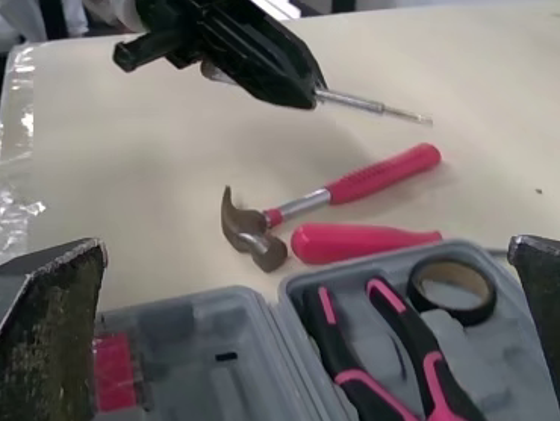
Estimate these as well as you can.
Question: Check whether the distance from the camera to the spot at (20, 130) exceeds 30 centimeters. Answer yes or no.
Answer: yes

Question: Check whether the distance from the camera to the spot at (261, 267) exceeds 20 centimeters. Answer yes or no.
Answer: yes

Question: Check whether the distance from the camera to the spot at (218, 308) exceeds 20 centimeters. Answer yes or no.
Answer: yes

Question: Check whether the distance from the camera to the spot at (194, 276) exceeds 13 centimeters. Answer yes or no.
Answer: yes

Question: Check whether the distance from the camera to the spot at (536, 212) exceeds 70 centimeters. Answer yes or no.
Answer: no

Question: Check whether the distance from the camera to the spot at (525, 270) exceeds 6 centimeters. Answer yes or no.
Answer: yes

